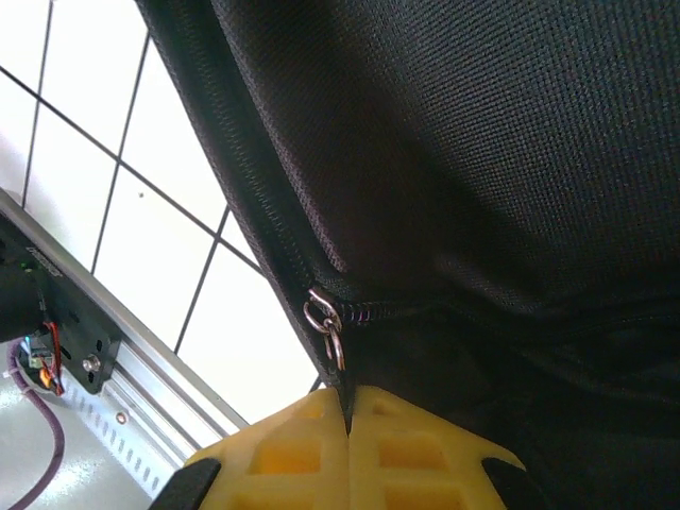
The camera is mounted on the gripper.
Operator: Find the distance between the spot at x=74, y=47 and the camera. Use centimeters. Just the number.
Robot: 28.9
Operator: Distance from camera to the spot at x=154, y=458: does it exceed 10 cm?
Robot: yes
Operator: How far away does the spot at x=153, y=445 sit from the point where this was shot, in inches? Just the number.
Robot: 13.0
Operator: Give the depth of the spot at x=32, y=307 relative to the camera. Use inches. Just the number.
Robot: 13.0
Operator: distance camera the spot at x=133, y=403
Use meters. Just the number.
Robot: 0.331
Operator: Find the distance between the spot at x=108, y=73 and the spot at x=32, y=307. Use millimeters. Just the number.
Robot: 193
